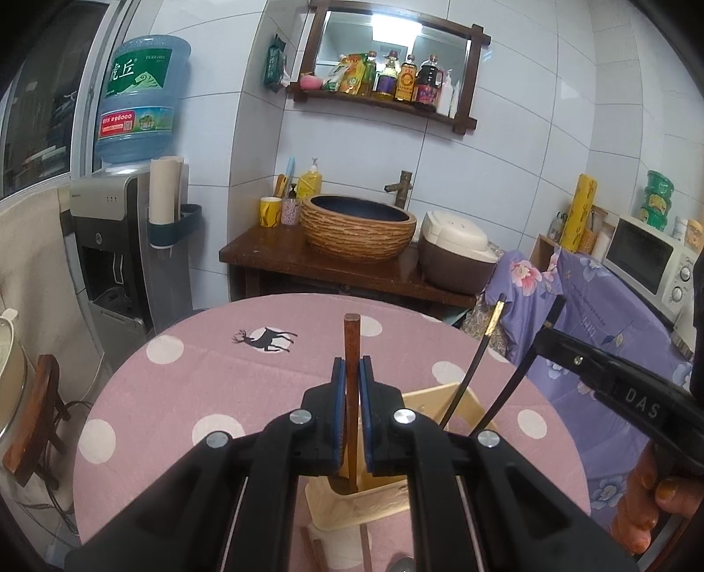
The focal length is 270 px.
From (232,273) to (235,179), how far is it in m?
0.314

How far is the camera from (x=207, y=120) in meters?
0.592

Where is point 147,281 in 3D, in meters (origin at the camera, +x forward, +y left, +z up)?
(0.604, 0.584, 0.041)

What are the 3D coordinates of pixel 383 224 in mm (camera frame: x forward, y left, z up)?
(717, -85, 195)

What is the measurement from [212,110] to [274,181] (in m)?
0.485

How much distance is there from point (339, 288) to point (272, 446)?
28.95 inches

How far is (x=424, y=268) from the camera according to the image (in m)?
0.763

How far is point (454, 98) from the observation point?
2.628 feet

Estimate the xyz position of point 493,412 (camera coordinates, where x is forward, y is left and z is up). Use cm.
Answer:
(17.8, -11.1, -9.2)

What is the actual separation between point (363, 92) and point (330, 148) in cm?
27.7

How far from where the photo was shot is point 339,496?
0.397 feet

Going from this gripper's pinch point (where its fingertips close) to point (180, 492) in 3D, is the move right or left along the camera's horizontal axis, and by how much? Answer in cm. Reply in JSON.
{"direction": "left", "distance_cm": 4.3}

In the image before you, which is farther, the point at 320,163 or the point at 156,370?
the point at 320,163

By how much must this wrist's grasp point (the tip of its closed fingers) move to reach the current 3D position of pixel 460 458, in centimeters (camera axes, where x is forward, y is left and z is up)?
(-6.5, -3.2, -1.4)

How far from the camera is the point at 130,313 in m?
0.615

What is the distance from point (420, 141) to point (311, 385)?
3.315 ft

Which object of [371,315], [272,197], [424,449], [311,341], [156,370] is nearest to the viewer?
[424,449]

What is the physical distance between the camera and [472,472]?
2.41 inches

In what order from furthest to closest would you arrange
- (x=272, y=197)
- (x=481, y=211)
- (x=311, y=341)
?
(x=481, y=211) > (x=272, y=197) > (x=311, y=341)

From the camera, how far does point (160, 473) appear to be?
0.653 feet

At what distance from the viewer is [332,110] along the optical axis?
90.5 centimetres

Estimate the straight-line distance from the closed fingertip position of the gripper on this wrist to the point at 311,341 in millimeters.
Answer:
350

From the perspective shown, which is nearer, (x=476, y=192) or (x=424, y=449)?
(x=424, y=449)

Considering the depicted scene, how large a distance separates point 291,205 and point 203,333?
0.685 meters

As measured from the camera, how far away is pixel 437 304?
80.6 centimetres

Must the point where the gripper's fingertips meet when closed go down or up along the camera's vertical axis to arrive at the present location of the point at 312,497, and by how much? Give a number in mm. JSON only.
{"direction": "down", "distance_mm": 159}
